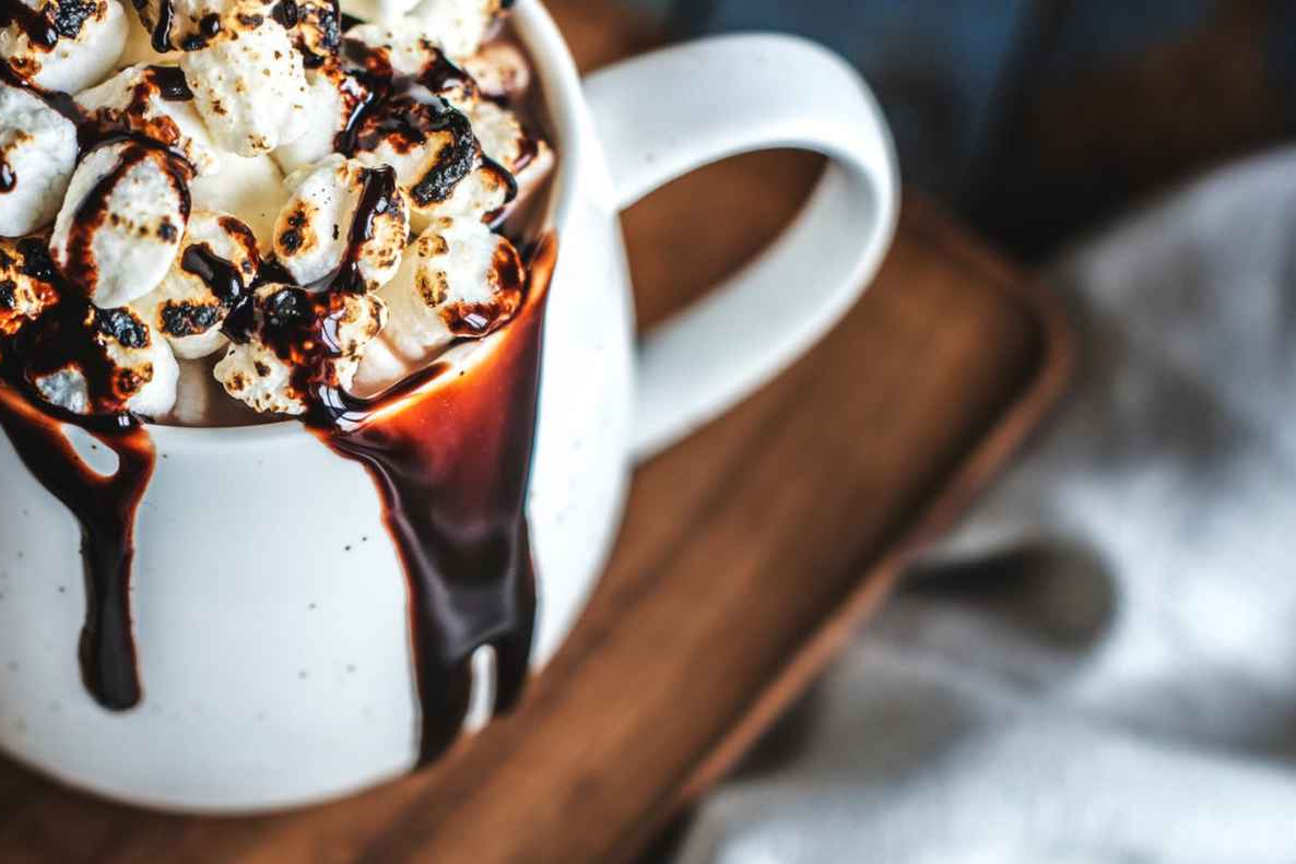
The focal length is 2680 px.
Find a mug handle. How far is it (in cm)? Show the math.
Location: (804, 258)
Edge pixels: (730, 406), (760, 34)
Apparent span = sqrt((760 - 730)^2 + (406 - 34)^2) = 373 px
True span ≈ 4.8 cm
Depth = focal length * true span / apparent span = 2680 * 4.8 / 373 = 34.5 cm
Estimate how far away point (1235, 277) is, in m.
0.445
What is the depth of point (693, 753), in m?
0.401
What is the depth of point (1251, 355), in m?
0.441
